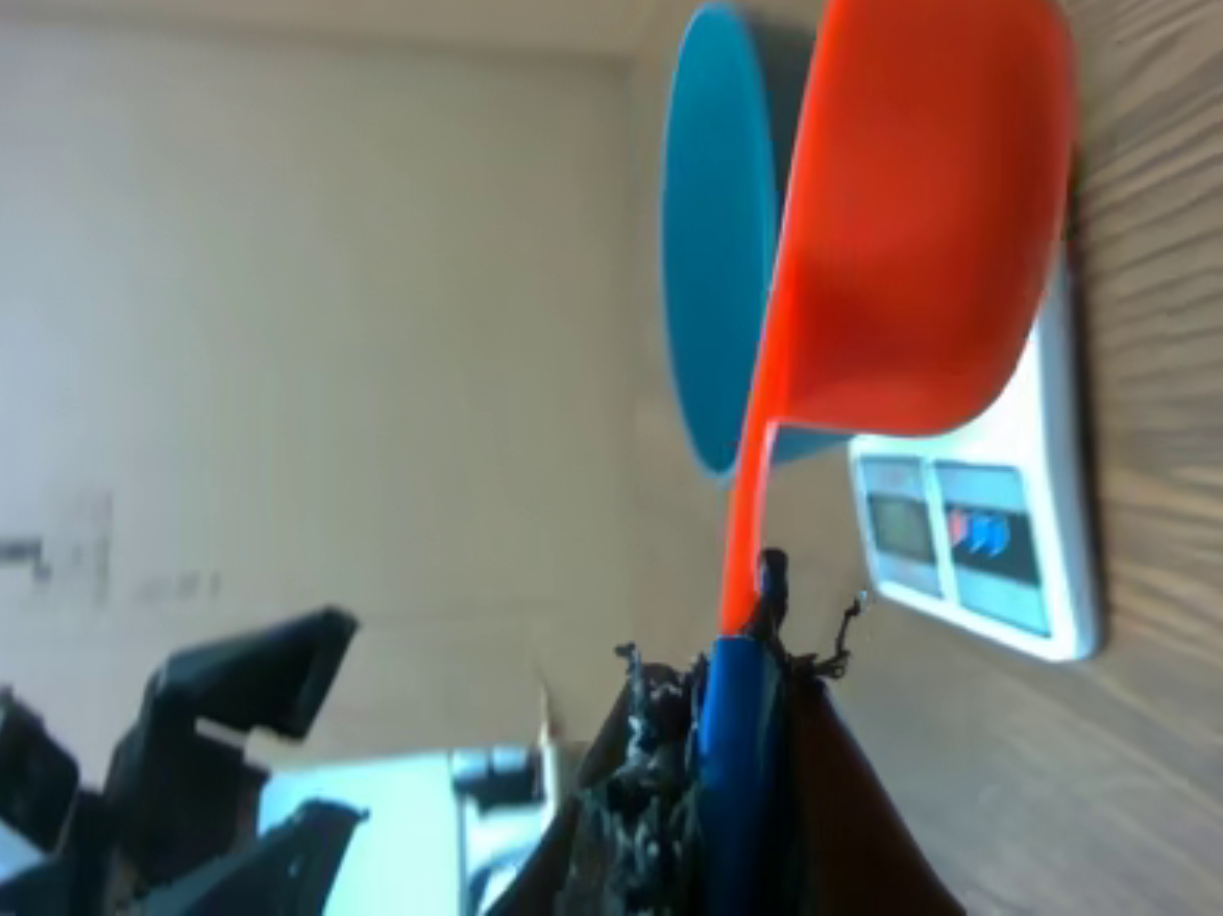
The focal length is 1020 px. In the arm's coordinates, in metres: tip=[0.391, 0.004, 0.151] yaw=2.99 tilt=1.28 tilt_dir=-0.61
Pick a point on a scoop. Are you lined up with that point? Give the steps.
Scoop: at (908, 164)
Where the gripper would land if it went straight down: right of the picture
Error right in the picture ~ -0.006 m
Error up in the picture ~ 0.054 m
Picture right, in the arm's axes = (cos(yaw), sin(yaw)) = (cos(2.99), sin(2.99)) = (-0.989, 0.151)
Picture up, in the arm's axes = (-sin(yaw), cos(yaw)) = (-0.151, -0.989)
Move = error right * picture right + error up * picture up = -0.006 * (-0.989, 0.151) + 0.054 * (-0.151, -0.989) = (-0.002, -0.054) m
Goal = tip + move = (0.391, 0.004) + (-0.002, -0.054) = (0.389, -0.050) m
Distance to move = sqrt((-0.002)**2 + (-0.054)**2) = 0.054 m
Lined up (within 0.02 m)? 0.054 >= 0.02, so no
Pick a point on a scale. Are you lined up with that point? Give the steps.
Scale: at (983, 526)
Where the gripper would land if it went straight down: right of the picture
Error right in the picture ~ -0.214 m
Error up in the picture ~ -0.024 m
Picture right, in the arm's axes = (cos(yaw), sin(yaw)) = (cos(2.99), sin(2.99)) = (-0.989, 0.151)
Picture up, in the arm's axes = (-sin(yaw), cos(yaw)) = (-0.151, -0.989)
Move = error right * picture right + error up * picture up = -0.214 * (-0.989, 0.151) + (-0.024) * (-0.151, -0.989) = (0.215, -0.009) m
Goal = tip + move = (0.391, 0.004) + (0.215, -0.009) = (0.606, -0.005) m
Distance to move = sqrt(0.215**2 + (-0.009)**2) = 0.215 m
Lined up (within 0.02 m)? 0.215 >= 0.02, so no
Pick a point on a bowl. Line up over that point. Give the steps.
Bowl: at (714, 229)
Where the gripper would land if it went straight down: right of the picture
Error right in the picture ~ -0.333 m
Error up in the picture ~ 0.088 m
Picture right, in the arm's axes = (cos(yaw), sin(yaw)) = (cos(2.99), sin(2.99)) = (-0.989, 0.151)
Picture up, in the arm's axes = (-sin(yaw), cos(yaw)) = (-0.151, -0.989)
Move = error right * picture right + error up * picture up = -0.333 * (-0.989, 0.151) + 0.088 * (-0.151, -0.989) = (0.316, -0.137) m
Goal = tip + move = (0.391, 0.004) + (0.316, -0.137) = (0.707, -0.133) m
Distance to move = sqrt(0.316**2 + (-0.137)**2) = 0.344 m
Lined up before moving (within 0.02 m)? 0.344 >= 0.02, so no
